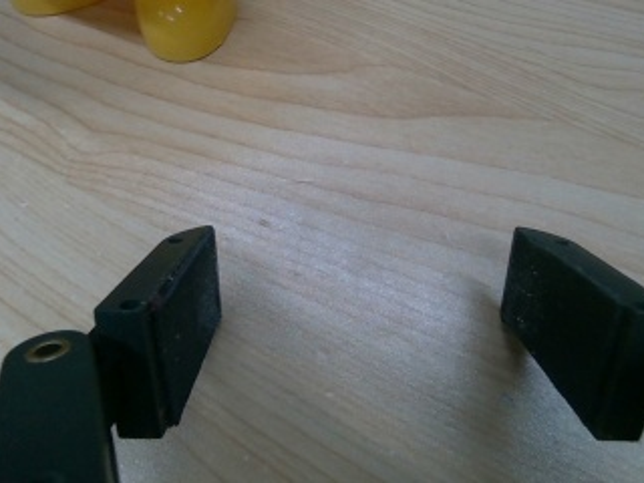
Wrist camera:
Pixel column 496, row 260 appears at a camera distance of 0.112 m.
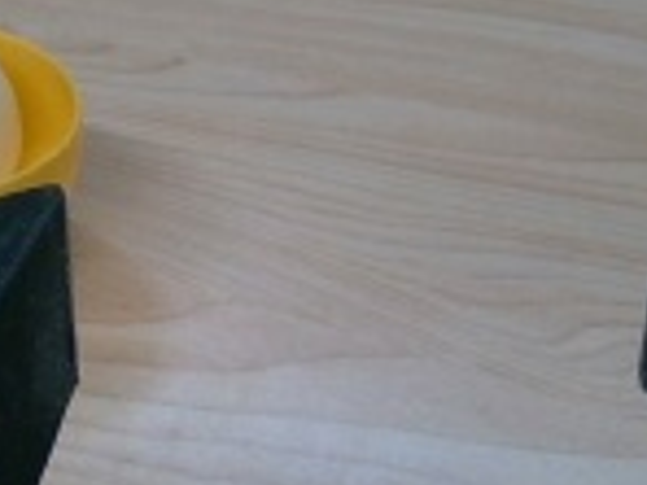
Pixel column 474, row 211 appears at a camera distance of 0.284 m.
